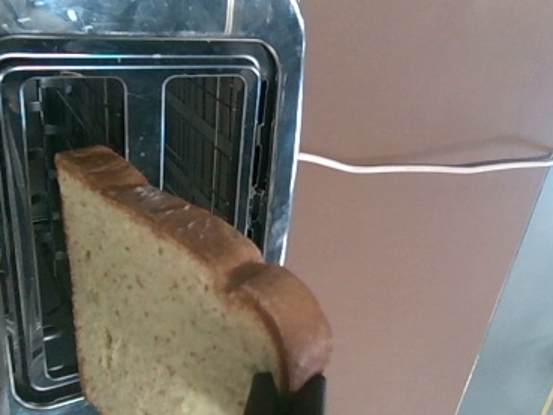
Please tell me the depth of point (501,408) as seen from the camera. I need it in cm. 272.5 cm
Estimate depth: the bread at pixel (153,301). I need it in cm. 19.9 cm
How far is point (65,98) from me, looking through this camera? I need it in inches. 9.4 in
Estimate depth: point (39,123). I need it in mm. 228 mm
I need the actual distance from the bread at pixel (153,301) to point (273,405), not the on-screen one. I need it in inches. 2.8 in
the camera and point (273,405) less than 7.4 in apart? Yes
